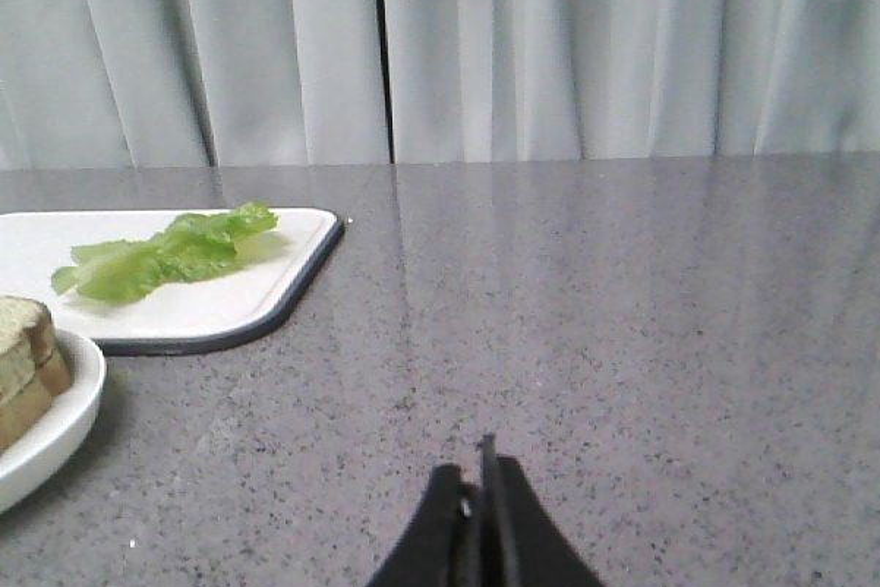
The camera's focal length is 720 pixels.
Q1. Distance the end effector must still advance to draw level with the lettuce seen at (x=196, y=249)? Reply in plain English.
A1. Depth-wise, along the approach, the lettuce seen at (x=196, y=249) lies in front of the fingers by 35.6 centimeters.

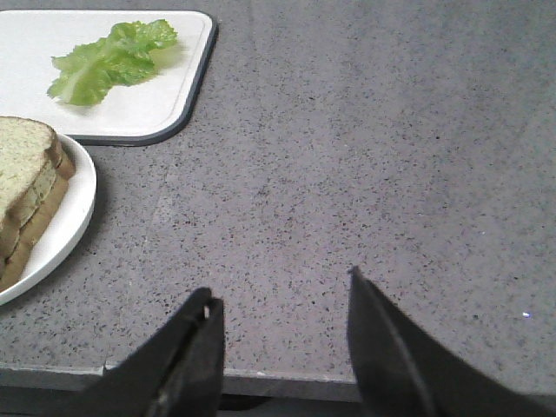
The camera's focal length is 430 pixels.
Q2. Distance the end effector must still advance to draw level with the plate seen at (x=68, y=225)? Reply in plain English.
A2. Depth-wise, along the approach, the plate seen at (x=68, y=225) lies in front of the fingers by 19.5 centimeters.

